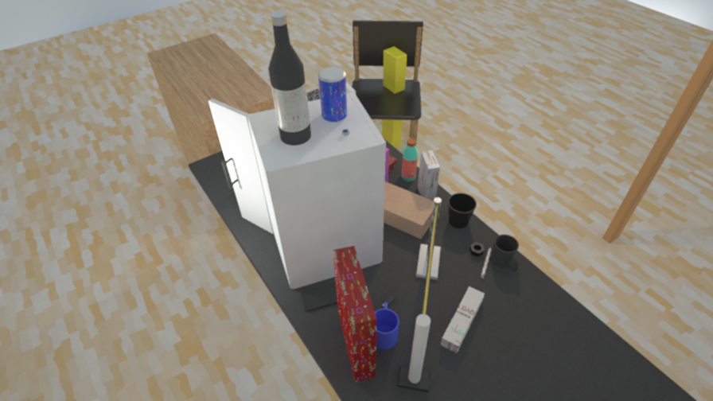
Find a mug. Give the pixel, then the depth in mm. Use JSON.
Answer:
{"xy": [386, 325], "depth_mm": 1282}

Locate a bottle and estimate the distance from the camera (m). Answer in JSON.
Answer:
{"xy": [288, 86], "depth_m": 0.992}

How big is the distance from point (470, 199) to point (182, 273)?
5.669 feet

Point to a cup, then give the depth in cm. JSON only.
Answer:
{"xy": [462, 206], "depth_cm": 154.3}

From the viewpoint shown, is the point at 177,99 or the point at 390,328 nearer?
the point at 390,328

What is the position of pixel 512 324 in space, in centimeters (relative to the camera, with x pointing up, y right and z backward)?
(-34.2, 43.2, -128.1)

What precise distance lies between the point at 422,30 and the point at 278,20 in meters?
2.046

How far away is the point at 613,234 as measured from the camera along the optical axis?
2.568 m

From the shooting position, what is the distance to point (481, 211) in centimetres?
281.9

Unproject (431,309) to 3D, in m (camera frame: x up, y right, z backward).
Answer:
(-0.311, 0.214, -1.318)

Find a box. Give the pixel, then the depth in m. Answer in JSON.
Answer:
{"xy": [356, 313], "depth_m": 0.991}

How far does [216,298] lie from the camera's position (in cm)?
242.4

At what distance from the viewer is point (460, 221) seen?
1.493m

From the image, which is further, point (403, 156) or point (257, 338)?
point (257, 338)

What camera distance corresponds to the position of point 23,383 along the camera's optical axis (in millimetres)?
2127

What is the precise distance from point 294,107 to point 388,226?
638 mm

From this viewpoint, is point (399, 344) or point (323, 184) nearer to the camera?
point (323, 184)

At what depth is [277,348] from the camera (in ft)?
7.295

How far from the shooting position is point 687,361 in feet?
7.001

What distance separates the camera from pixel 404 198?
153.9cm

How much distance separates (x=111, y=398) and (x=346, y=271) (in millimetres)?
1638
